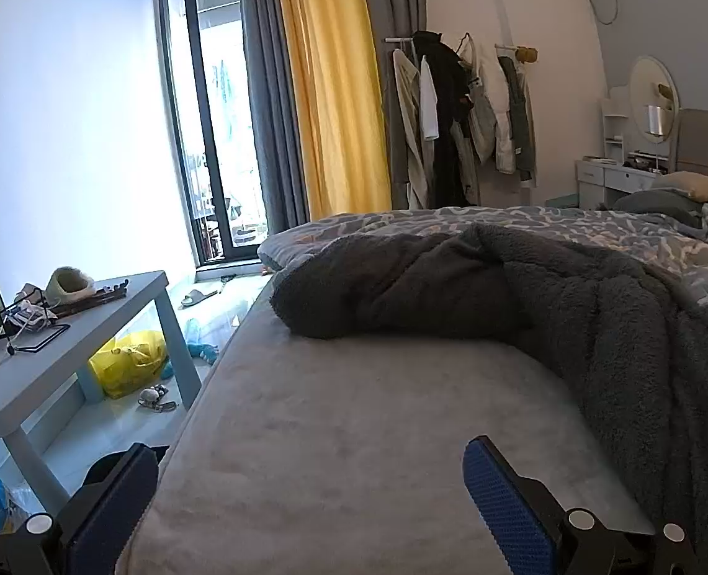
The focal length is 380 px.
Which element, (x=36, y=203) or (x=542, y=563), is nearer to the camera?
(x=542, y=563)

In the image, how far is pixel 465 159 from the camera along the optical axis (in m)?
1.93

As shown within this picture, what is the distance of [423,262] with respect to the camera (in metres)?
0.55

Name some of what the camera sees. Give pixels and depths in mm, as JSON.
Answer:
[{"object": "yellow bag", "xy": [128, 364], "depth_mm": 1213}]

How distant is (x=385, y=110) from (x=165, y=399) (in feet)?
5.62

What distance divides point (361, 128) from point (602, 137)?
167.3cm

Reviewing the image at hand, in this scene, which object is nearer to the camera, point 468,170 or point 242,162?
point 468,170

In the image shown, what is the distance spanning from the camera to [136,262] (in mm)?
1753

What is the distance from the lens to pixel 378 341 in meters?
0.56

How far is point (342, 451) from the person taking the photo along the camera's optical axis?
0.33 m

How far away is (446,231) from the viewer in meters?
1.04

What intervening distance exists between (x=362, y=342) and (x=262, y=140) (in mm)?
1766

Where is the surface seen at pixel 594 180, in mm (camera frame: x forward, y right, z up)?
(2004, 1529, 716)

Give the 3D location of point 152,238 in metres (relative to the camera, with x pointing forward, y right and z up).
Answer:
(1.956, -1.135, 0.308)

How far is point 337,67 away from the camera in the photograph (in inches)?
73.75

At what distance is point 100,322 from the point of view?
0.69m

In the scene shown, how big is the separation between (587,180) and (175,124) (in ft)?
8.89

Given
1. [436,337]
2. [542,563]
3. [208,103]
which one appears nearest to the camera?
[542,563]
